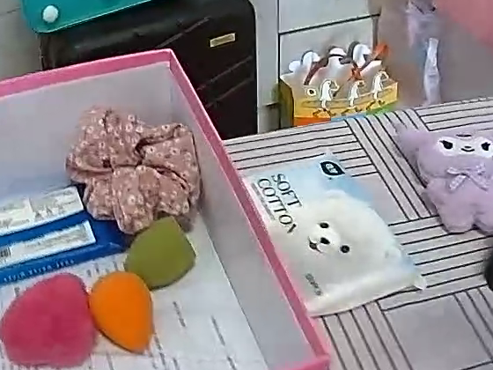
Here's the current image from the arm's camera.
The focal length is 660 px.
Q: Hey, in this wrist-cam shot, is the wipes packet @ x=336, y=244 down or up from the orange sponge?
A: Up
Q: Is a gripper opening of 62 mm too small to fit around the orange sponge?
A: No
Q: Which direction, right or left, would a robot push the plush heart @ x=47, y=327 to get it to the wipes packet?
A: Right
